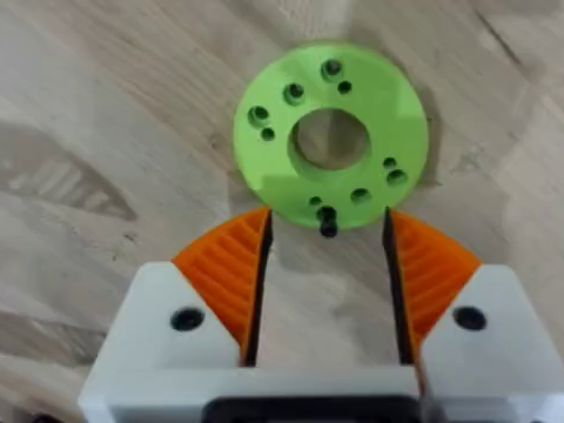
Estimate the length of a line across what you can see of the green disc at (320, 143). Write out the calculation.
Actual span: about 8.7 cm
Edge pixels: (255, 191), (407, 80)
Span in the image = sqrt((407 - 255)^2 + (191 - 80)^2) = 188 px
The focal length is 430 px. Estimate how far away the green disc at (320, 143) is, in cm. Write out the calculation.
Depth = focal length * actual span / span in the image = 430 * 8.7 / 188 = 19.9 cm
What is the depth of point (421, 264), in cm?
14.4
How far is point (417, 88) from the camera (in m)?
0.201
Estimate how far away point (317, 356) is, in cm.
28.7
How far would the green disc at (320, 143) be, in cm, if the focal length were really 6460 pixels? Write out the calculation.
Depth = focal length * actual span / span in the image = 6460 * 8.7 / 188 = 298.9 cm
